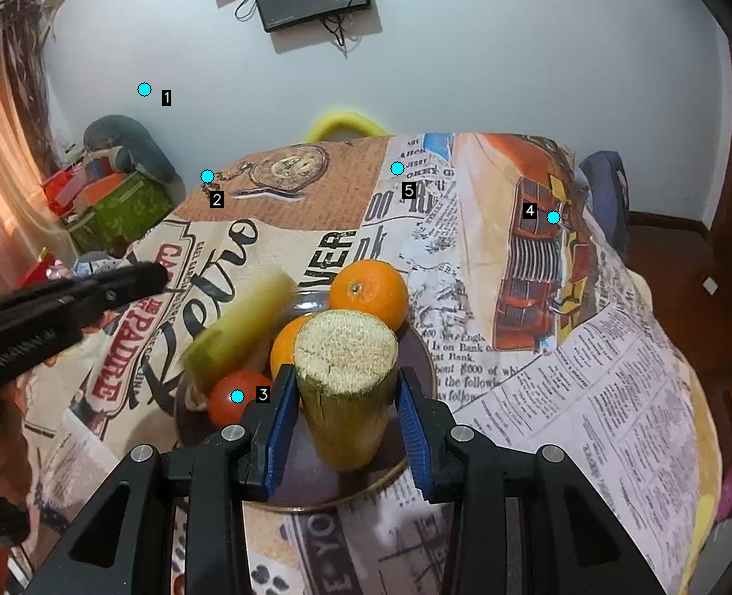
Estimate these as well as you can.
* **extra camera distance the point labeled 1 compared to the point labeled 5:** 510 millimeters
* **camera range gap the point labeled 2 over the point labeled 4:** 982 millimeters
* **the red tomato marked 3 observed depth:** 168 millimeters
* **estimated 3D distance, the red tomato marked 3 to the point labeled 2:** 1461 millimeters
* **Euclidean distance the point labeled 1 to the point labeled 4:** 1652 millimeters
